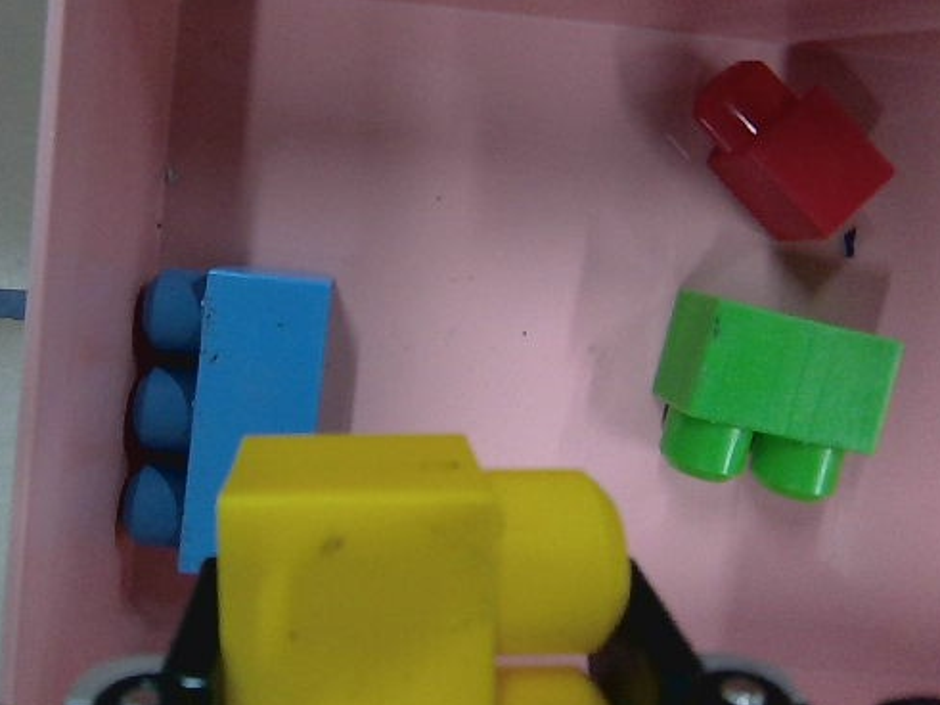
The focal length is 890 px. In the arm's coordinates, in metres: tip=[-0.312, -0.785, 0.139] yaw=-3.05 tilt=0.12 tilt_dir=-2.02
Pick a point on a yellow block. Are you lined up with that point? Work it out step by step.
Yellow block: at (357, 539)
Spot straight below the gripper: (428, 592)
Offset right in the picture ≈ -0.014 m
Offset up in the picture ≈ 0.023 m
Picture right, in the arm's axes = (cos(yaw), sin(yaw)) = (cos(-3.05), sin(-3.05)) = (-0.996, -0.091)
Picture up, in the arm's axes = (-sin(yaw), cos(yaw)) = (0.091, -0.996)
Move = offset right × picture right + offset up × picture up = -0.014 × (-0.996, -0.091) + 0.023 × (0.091, -0.996) = (0.016, -0.022) m
Goal = tip + move = (-0.312, -0.785) + (0.016, -0.022) = (-0.296, -0.807) m
Length of the move = √(0.016² + (-0.022)²) = 0.027 m
Lined up (within 0.02 m)? 0.027 ≥ 0.02, so no
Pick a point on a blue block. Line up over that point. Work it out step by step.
Blue block: at (267, 318)
Spot straight below the gripper: (428, 592)
Offset right in the picture ≈ -0.033 m
Offset up in the picture ≈ 0.043 m
Picture right, in the arm's axes = (cos(yaw), sin(yaw)) = (cos(-3.05), sin(-3.05)) = (-0.996, -0.091)
Picture up, in the arm's axes = (-sin(yaw), cos(yaw)) = (0.091, -0.996)
Move = offset right × picture right + offset up × picture up = -0.033 × (-0.996, -0.091) + 0.043 × (0.091, -0.996) = (0.037, -0.040) m
Goal = tip + move = (-0.312, -0.785) + (0.037, -0.040) = (-0.275, -0.825) m
Length of the move = √(0.037² + (-0.040)²) = 0.054 m
Lined up already (within 0.02 m)? 0.054 ≥ 0.02, so no
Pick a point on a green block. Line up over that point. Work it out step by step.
Green block: at (785, 389)
Spot straight below the gripper: (428, 592)
Offset right in the picture ≈ 0.127 m
Offset up in the picture ≈ 0.016 m
Picture right, in the arm's axes = (cos(yaw), sin(yaw)) = (cos(-3.05), sin(-3.05)) = (-0.996, -0.091)
Picture up, in the arm's axes = (-sin(yaw), cos(yaw)) = (0.091, -0.996)
Move = offset right × picture right + offset up × picture up = 0.127 × (-0.996, -0.091) + 0.016 × (0.091, -0.996) = (-0.125, -0.027) m
Goal = tip + move = (-0.312, -0.785) + (-0.125, -0.027) = (-0.437, -0.812) m
Length of the move = √((-0.125)² + (-0.027)²) = 0.128 m
Lined up already (within 0.02 m)? 0.128 ≥ 0.02, so no
